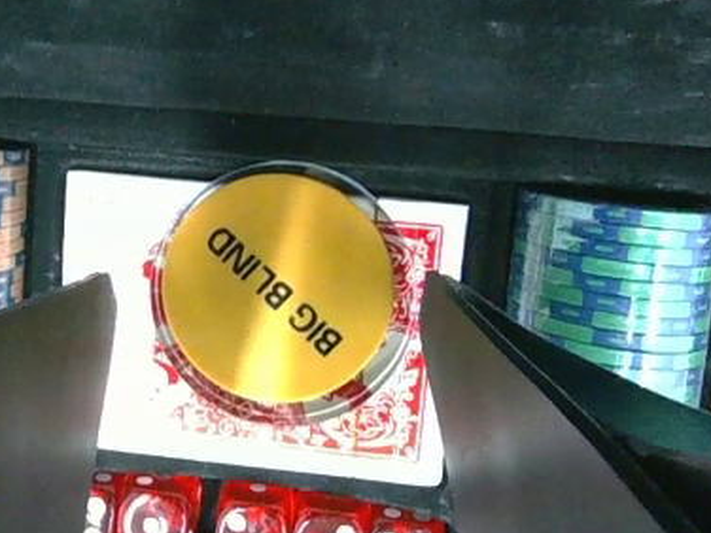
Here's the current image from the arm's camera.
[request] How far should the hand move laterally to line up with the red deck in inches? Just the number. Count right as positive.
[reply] 0.5
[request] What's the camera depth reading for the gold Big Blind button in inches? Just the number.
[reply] 5.9
